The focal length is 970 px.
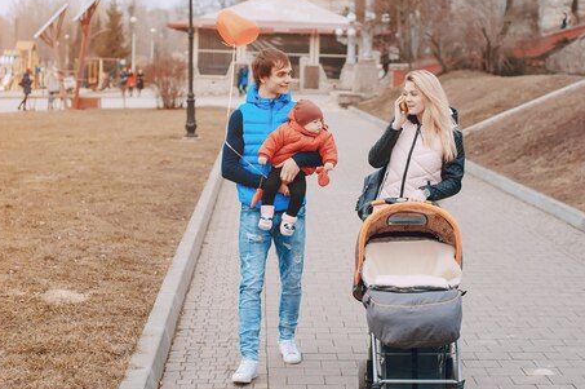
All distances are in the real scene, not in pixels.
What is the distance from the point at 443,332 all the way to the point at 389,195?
1025 mm

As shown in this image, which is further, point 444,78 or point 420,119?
point 444,78

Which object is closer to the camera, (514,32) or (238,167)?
(238,167)

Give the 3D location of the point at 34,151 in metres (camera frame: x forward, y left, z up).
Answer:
(19.58, 5.21, 0.86)

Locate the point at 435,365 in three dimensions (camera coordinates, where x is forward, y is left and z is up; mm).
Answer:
(5276, -787, -936)

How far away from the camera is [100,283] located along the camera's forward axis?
318 inches

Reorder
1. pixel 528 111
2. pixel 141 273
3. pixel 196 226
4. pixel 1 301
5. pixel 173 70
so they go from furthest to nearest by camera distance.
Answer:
pixel 173 70
pixel 528 111
pixel 196 226
pixel 141 273
pixel 1 301

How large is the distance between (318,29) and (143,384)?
54.1 m

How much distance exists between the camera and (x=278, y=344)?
6953 millimetres

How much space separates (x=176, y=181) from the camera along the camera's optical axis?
15508mm

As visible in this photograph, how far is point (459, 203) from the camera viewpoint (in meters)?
14.4

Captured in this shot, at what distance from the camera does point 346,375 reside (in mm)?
6272

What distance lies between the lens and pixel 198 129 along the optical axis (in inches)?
1093

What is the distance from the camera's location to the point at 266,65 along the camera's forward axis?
5851 mm

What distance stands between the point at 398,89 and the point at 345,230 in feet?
93.8

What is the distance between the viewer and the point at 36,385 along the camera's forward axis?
17.6 ft

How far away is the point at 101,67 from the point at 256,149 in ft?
215

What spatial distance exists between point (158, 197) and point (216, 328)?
640 cm

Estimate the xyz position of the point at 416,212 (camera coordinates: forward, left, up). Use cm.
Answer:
(539, -69, -10)

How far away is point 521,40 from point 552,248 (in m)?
30.4

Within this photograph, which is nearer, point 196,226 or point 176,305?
point 176,305

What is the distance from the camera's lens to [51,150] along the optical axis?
1992cm

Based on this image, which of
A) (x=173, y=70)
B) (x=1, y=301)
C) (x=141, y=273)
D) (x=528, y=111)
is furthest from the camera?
(x=173, y=70)
